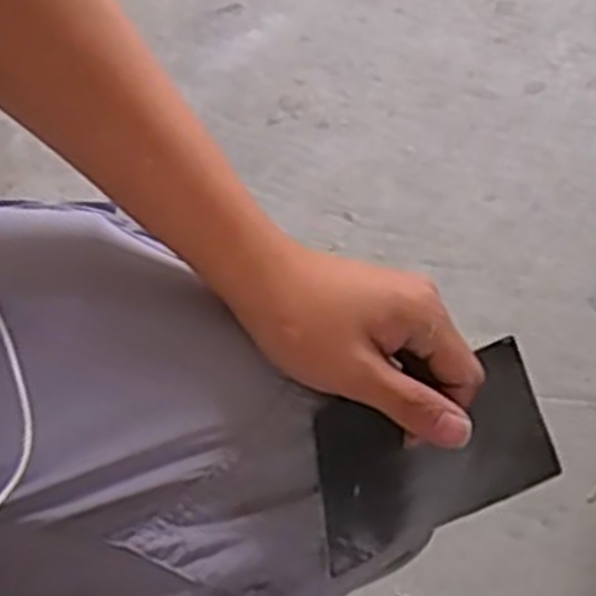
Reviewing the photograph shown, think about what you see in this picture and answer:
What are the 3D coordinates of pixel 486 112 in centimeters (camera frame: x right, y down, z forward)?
(19.7, -19.4, 98.5)

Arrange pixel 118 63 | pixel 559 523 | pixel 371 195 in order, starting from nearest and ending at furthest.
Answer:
pixel 118 63 < pixel 559 523 < pixel 371 195

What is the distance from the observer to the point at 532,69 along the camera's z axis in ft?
3.358

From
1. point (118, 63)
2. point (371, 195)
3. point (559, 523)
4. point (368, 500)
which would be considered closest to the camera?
point (118, 63)

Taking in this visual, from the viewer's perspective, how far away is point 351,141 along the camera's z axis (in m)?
0.971

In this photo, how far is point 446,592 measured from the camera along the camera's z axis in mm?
704

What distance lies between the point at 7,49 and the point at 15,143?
24.62 inches

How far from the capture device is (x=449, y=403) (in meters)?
0.456

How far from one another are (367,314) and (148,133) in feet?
0.433

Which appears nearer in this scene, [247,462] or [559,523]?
[247,462]

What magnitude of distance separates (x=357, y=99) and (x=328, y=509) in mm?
616

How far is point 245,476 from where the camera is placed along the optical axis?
464 mm

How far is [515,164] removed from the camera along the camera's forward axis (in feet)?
3.073

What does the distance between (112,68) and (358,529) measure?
247 mm

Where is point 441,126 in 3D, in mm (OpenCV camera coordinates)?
(149, -177, 976)

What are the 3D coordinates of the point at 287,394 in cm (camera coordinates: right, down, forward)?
(-0.5, 4.6, 47.6)

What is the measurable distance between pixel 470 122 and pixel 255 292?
0.585 m

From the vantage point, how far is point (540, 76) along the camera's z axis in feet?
3.331

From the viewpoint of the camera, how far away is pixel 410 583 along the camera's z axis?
0.710 m

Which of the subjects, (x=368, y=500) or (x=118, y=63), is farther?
(x=368, y=500)

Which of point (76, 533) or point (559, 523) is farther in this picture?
point (559, 523)

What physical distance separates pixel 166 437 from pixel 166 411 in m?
0.012

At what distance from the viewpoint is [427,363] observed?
46.4cm
